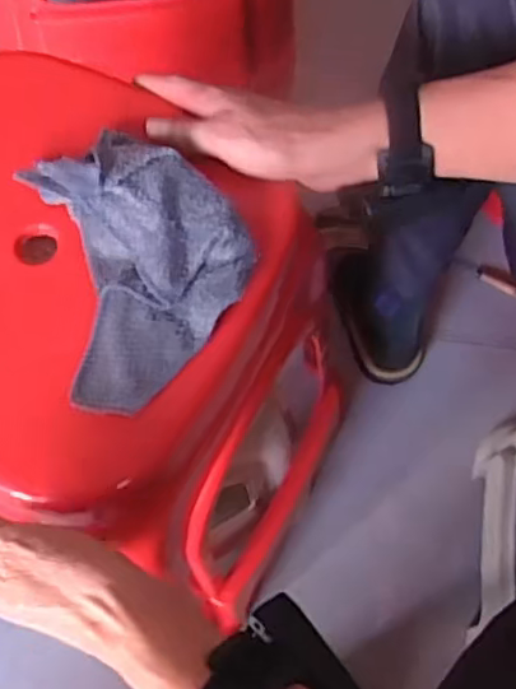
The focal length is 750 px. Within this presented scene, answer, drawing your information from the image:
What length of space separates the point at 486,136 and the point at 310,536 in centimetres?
52.9

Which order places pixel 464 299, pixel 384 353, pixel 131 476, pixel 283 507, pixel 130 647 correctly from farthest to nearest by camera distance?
pixel 464 299
pixel 384 353
pixel 283 507
pixel 131 476
pixel 130 647

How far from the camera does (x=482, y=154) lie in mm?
468

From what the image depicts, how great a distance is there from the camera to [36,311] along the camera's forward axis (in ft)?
1.537

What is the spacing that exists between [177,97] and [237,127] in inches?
2.95

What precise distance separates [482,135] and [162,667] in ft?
1.156

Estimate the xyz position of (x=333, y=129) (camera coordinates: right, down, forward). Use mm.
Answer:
(47, -135, 468)

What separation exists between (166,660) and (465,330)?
0.702 m

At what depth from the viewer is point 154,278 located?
0.454 meters

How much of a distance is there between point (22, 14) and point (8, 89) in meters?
0.393

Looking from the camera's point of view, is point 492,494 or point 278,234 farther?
point 492,494

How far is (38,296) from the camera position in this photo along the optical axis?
47.2cm

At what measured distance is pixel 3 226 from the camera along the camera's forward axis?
489mm

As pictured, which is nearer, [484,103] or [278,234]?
[484,103]

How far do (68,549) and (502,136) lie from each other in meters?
0.347

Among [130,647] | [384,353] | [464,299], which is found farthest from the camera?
[464,299]

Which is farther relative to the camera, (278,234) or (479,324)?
(479,324)

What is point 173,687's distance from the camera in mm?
334

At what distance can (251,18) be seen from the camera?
89.8 cm

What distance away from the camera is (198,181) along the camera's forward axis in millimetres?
476

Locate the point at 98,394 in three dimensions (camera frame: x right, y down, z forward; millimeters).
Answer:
(-93, 29, 441)

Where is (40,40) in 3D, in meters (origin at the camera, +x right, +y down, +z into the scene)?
(-0.250, -0.351, 0.872)

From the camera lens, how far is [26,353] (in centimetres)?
46.0
